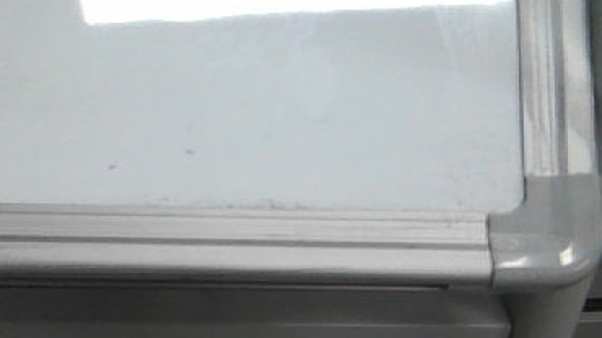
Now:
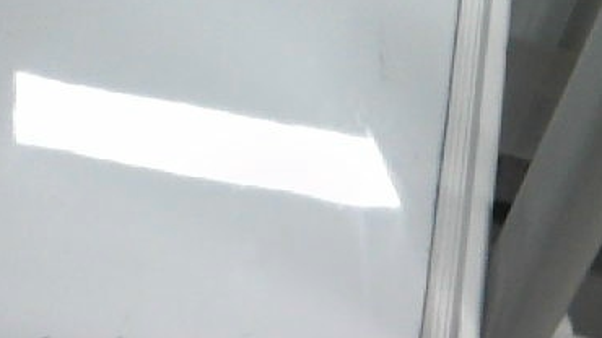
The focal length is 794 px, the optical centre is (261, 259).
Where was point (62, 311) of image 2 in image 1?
[123, 135]
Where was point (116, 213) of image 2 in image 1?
[154, 19]
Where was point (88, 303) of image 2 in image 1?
[147, 121]
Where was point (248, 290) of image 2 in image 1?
[313, 69]
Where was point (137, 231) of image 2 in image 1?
[181, 33]
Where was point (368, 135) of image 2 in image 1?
out of view
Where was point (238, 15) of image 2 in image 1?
out of view
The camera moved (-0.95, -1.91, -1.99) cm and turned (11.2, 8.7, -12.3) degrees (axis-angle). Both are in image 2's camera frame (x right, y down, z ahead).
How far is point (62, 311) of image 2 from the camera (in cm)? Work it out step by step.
Match in image 1: (123, 135)
Lens distortion: small
Corrected for the turn = (123, 135) rotated by (-11.2, -8.7, 12.3) degrees = (12, 248)
Shift in y = 248 − 311 = -63 px
Pixels from centre = 248 − 259 = -11 px
Depth = (focal length × move down − pixels from centre × move ahead) / shift = (794 × (-1.91) − (-11) × (-1.99)) / (-63) = (-1516.54 − 21.89) / (-63) = -1538.43 / (-63) = 24.4 cm
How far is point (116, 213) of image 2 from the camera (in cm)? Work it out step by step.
Match in image 1: (154, 19)
Lens distortion: small
Corrected for the turn = (154, 19) rotated by (-11.2, -8.7, 12.3) degrees = (73, 146)
Shift in y = 146 − 213 = -67 px
Pixels from centre = 146 − 259 = -113 px
Depth = (focal length × move down − pixels from centre × move ahead) / shift = (794 × (-1.91) − (-113) × (-1.99)) / (-67) = (-1516.54 − 224.87) / (-67) = -1741.41 / (-67) = 26.0 cm
